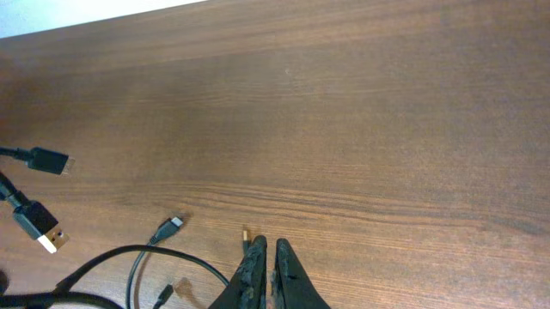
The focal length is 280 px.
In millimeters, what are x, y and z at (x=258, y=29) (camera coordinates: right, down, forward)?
(-26, -221, 496)

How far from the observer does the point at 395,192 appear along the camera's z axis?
1.095 ft

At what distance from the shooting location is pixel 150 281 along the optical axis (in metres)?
0.381

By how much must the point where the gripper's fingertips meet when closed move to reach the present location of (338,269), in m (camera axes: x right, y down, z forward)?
(0.076, 0.100, 0.227)

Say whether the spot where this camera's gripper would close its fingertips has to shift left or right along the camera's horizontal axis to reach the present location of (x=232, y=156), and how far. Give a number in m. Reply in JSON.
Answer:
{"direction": "left", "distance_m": 0.060}

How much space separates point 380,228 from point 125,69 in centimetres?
55.0

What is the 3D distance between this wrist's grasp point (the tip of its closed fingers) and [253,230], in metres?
0.281

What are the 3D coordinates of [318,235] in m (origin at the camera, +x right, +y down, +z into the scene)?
(0.056, 0.101, 0.341)

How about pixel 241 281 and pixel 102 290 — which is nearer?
pixel 241 281

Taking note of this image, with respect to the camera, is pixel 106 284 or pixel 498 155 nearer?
pixel 498 155

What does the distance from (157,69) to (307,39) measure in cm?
28.9

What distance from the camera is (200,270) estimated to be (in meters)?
0.367

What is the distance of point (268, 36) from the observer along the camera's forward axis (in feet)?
1.586

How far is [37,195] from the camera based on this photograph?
1.653 ft

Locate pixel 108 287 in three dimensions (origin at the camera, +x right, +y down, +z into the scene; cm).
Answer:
(-23.5, 19.3, 39.6)

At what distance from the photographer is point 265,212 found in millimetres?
371

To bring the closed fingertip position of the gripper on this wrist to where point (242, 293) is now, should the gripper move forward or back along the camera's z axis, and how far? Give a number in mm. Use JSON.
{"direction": "back", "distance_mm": 34}

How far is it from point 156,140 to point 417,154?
1.297 ft

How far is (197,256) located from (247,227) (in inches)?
3.17

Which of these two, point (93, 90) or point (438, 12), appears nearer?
point (438, 12)

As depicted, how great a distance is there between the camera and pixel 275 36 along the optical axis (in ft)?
1.571

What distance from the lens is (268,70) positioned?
0.456 m

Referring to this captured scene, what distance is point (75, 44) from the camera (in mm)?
648

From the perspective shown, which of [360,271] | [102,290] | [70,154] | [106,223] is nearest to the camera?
[360,271]

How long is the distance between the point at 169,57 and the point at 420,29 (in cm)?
43.5

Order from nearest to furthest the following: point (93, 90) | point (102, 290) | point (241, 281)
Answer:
point (241, 281), point (102, 290), point (93, 90)

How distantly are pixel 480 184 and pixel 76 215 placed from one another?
0.586 metres
